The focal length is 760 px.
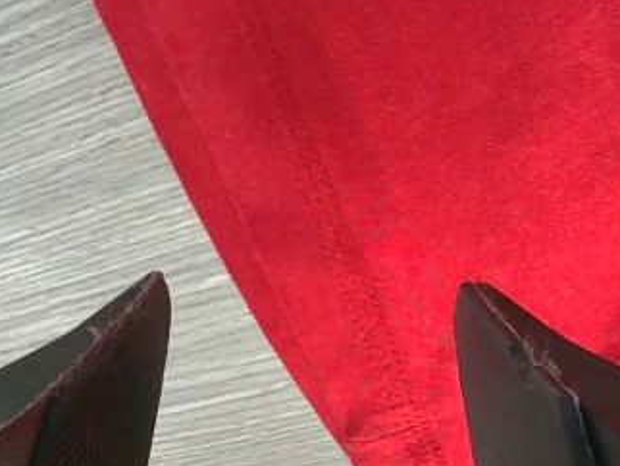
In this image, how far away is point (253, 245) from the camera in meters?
0.20

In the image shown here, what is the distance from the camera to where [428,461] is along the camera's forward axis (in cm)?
22.6

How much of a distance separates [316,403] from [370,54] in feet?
0.35

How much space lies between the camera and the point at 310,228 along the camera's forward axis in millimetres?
196

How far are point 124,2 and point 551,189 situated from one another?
0.11 m

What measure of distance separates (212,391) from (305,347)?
0.04 metres

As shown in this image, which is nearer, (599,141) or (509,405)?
(509,405)

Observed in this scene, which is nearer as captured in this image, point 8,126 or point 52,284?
point 8,126

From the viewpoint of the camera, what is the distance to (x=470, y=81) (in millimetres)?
170

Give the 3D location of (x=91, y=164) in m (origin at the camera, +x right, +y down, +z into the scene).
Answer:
(-0.057, -0.018, 0.199)

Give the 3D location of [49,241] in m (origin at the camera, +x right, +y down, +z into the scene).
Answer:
(-0.073, 0.002, 0.214)

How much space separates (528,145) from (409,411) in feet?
0.28

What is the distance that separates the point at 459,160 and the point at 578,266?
42 mm

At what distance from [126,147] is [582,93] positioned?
11.2 centimetres

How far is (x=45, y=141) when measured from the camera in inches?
7.80

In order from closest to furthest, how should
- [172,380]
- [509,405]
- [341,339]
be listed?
[509,405], [341,339], [172,380]

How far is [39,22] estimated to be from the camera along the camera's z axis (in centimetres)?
18.2

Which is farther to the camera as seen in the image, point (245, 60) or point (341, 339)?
point (341, 339)

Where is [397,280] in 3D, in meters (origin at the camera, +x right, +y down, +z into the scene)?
(0.023, 0.012, 0.200)

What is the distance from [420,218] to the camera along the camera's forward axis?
0.19m

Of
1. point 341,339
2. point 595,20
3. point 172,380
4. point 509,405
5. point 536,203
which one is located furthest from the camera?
point 172,380

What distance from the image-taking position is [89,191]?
0.20 metres

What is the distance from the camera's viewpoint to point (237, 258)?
0.21 m
